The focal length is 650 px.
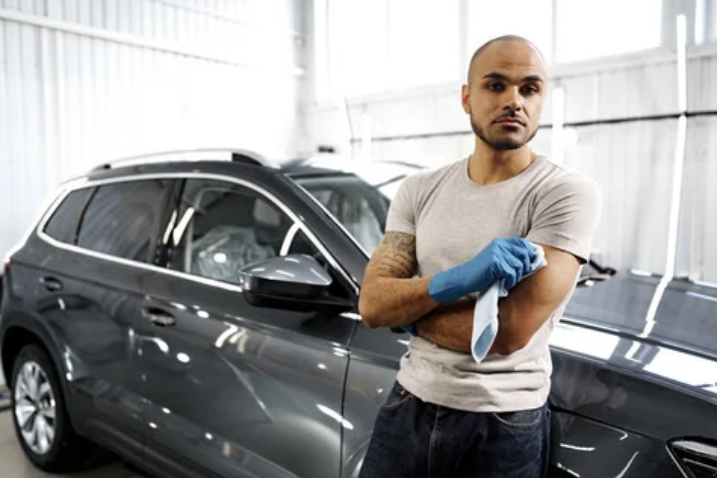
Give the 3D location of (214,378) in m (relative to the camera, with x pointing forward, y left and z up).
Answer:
(2.15, 0.47, -0.46)

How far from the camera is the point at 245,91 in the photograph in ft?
23.2

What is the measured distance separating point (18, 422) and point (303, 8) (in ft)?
18.8

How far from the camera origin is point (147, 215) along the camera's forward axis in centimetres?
271

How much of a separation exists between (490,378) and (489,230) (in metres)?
0.30

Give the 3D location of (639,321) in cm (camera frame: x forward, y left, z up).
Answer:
(168, -74, -22)

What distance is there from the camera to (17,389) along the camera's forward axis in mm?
3389

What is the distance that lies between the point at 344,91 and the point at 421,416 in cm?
651

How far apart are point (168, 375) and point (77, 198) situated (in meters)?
1.28

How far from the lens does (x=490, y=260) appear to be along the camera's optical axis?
1.16 meters

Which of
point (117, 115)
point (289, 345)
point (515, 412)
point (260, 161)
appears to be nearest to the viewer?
point (515, 412)

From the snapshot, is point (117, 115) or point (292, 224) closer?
point (292, 224)

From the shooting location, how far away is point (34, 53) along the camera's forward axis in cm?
533

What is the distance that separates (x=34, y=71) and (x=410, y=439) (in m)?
5.14

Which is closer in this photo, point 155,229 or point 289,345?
point 289,345

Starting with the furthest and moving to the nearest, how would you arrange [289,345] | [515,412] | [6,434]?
[6,434] > [289,345] > [515,412]

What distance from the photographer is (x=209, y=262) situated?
2.41 metres

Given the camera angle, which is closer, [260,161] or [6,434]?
[260,161]

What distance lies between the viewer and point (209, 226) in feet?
8.16

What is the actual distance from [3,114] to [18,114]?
0.37ft

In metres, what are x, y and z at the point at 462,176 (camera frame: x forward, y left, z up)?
(1.44, -0.23, 0.14)

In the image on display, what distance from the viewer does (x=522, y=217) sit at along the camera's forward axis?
51.6 inches

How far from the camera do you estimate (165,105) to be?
6.27 m
